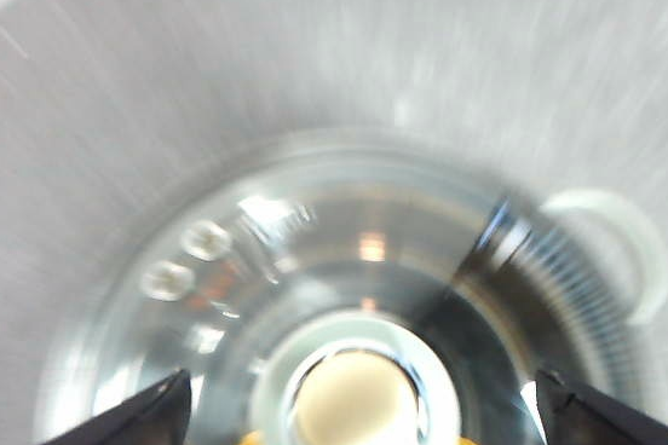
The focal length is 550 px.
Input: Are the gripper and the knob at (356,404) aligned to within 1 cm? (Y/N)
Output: N
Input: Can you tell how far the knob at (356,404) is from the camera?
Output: approx. 16.9 cm
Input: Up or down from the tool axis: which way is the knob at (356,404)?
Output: down
